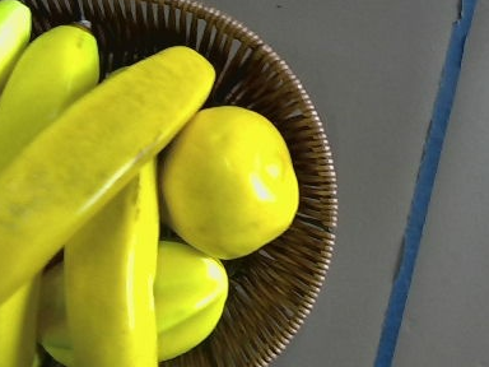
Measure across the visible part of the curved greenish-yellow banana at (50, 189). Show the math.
True size: about 3.7 cm
Edges: (18, 156), (83, 223)
Size in pixels = sqrt((83 - 18)^2 + (223 - 156)^2) = 93 px
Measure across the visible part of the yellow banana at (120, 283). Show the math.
True size: about 3.8 cm
Edges: (65, 283), (153, 283)
Size in pixels = 153 - 65 = 88 px
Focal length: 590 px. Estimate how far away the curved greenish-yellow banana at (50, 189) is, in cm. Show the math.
Distance = focal length * true size / size in pixels = 590 * 3.7 / 93 = 23.5 cm
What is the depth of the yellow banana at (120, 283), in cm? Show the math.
Distance = focal length * true size / size in pixels = 590 * 3.8 / 88 = 25.5 cm
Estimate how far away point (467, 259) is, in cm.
35.7
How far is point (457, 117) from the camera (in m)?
0.355
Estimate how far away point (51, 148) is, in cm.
23.2
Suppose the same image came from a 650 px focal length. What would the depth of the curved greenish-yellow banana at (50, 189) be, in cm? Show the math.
Distance = focal length * true size / size in pixels = 650 * 3.7 / 93 = 25.9 cm
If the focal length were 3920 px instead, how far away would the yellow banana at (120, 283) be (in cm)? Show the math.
Distance = focal length * true size / size in pixels = 3920 * 3.8 / 88 = 169.3 cm
